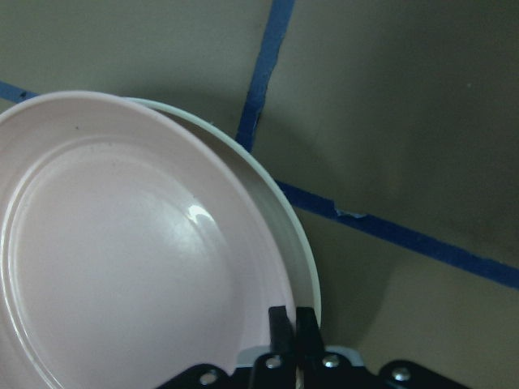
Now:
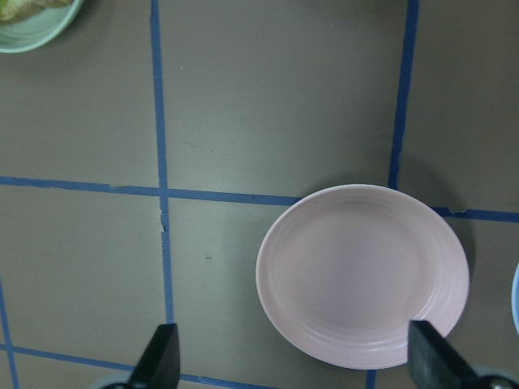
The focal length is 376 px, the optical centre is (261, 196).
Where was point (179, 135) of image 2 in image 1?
out of view
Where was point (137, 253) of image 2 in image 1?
out of view
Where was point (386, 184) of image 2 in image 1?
[234, 128]
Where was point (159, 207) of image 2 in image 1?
out of view
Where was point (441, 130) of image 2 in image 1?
[352, 39]
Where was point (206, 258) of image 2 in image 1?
out of view
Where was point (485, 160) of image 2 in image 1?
[421, 126]
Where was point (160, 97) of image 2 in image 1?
out of view
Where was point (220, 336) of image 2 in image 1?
out of view
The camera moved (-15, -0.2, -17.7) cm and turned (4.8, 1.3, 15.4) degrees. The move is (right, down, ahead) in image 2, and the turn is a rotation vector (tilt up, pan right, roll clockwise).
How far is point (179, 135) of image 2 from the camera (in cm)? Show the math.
Match in image 1: out of view, so can't triangulate
Estimated depth ≈ 40.2 cm
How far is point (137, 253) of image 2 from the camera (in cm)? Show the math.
Match in image 1: out of view, so can't triangulate
Estimated depth ≈ 44.7 cm
